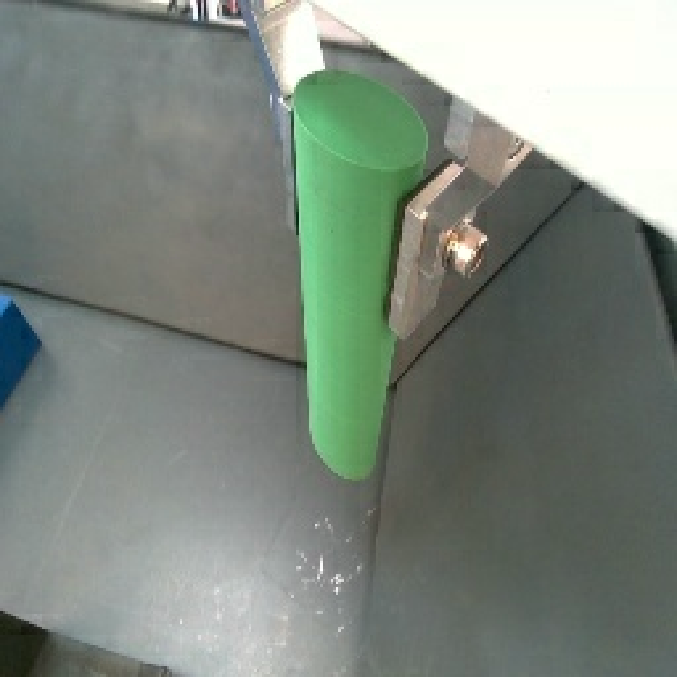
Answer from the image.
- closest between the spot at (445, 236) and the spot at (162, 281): spot at (445, 236)
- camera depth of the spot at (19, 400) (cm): 37.6
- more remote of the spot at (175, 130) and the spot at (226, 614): spot at (175, 130)
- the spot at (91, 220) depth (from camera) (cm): 40.6
